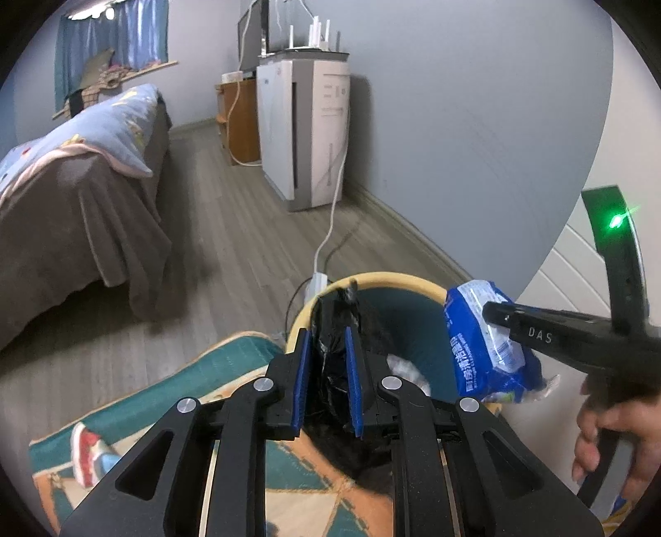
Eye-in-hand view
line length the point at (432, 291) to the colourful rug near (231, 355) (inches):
11.0
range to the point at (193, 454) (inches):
1.9
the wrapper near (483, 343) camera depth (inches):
6.9
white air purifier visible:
YES
